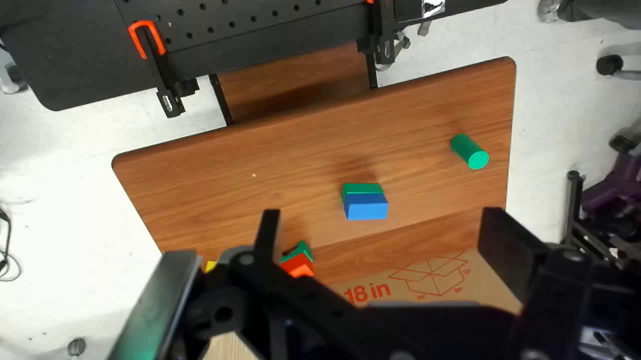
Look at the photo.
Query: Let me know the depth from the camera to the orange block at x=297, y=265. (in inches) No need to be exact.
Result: 24 in from the camera.
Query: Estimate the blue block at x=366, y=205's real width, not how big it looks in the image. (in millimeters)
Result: I'd estimate 40 mm.
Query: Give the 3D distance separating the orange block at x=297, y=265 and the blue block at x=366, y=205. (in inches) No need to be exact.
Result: Approximately 6 in.
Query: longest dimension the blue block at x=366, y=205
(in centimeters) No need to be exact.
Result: Around 7 cm long.
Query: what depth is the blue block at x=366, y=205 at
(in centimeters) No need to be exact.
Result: It's roughly 56 cm from the lens.
